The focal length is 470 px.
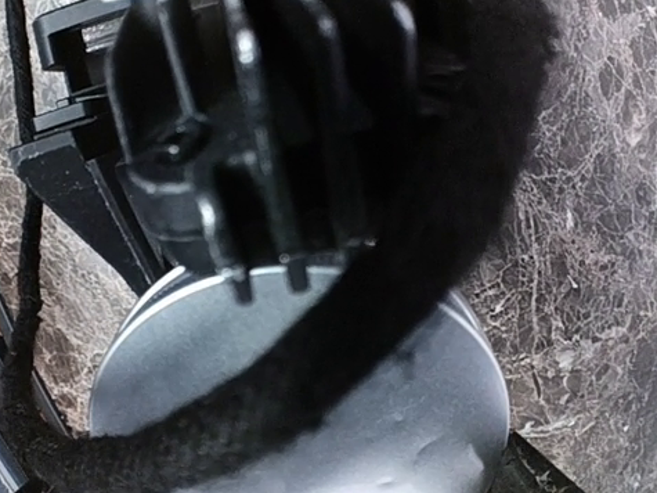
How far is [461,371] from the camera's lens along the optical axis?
8.2 cm

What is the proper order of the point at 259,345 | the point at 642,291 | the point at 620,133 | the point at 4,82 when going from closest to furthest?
the point at 259,345, the point at 4,82, the point at 620,133, the point at 642,291

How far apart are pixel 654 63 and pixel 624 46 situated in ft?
0.067

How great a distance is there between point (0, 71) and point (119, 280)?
0.106 metres

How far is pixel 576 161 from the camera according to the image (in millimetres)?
186

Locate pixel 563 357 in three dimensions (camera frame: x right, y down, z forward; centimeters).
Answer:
(11.5, 5.5, 20.9)

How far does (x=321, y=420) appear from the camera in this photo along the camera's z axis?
82mm

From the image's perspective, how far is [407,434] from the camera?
0.084m

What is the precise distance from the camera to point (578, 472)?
0.758 feet

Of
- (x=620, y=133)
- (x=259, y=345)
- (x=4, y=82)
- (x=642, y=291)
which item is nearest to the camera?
(x=259, y=345)

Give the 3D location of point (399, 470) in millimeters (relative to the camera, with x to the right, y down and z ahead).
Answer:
(14, 44, 86)

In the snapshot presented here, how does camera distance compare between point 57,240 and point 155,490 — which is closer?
point 155,490

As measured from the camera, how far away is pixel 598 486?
0.237 meters

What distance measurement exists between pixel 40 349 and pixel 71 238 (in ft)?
0.196

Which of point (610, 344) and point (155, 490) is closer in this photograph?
point (155, 490)

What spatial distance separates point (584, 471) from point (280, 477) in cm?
23.4

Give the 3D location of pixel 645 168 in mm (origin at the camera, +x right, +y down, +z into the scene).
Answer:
(151, -35, 189)

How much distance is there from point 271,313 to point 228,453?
0.030 m

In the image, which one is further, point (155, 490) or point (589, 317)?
point (589, 317)

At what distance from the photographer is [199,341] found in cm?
7.7

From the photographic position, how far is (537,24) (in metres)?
0.171

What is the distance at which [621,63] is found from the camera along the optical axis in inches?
6.95

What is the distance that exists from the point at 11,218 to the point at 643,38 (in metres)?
0.300
